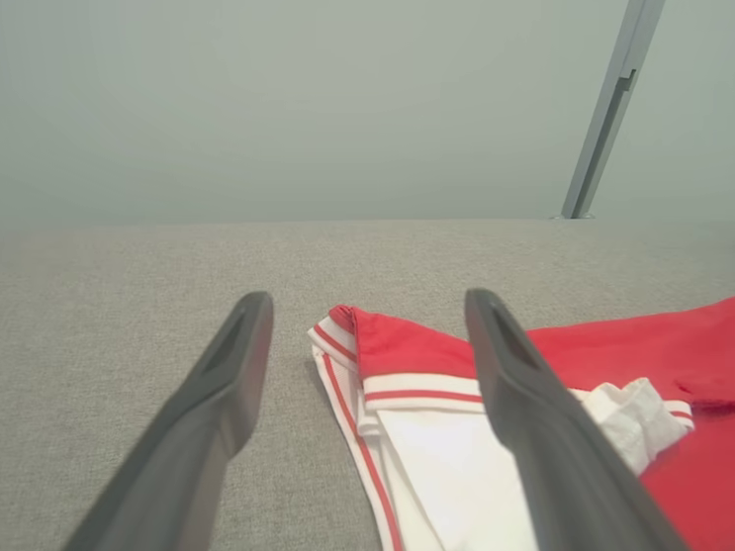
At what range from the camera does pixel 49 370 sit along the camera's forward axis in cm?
25.9

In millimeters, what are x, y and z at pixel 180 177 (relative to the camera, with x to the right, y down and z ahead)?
(-290, -152, 751)

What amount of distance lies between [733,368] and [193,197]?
71.9 cm

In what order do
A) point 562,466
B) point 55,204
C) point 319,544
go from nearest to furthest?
point 562,466 → point 319,544 → point 55,204

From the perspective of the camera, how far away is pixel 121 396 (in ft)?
0.815

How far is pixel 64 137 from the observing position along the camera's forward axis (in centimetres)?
69.0

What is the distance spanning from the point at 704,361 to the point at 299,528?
0.872ft

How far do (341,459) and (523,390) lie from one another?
171 mm

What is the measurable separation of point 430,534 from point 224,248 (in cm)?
28.3

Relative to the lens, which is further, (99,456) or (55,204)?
(55,204)

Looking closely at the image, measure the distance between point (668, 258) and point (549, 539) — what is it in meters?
0.481

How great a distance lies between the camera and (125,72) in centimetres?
66.6

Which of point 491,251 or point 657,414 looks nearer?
point 657,414

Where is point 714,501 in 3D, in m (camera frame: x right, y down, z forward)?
(0.165, 0.108, 0.221)

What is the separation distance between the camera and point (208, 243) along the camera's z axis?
1.340 ft

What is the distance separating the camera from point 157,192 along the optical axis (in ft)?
2.474

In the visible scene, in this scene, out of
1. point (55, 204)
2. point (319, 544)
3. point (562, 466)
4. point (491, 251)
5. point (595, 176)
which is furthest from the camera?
point (595, 176)

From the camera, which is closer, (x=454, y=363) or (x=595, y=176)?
(x=454, y=363)

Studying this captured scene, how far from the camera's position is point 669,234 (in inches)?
20.36

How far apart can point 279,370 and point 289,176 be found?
559 millimetres

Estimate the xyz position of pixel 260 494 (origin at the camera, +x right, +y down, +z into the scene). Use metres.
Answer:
(-0.046, 0.095, 0.210)

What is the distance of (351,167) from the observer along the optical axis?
2.612 ft

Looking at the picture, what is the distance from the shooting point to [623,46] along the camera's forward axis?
804mm
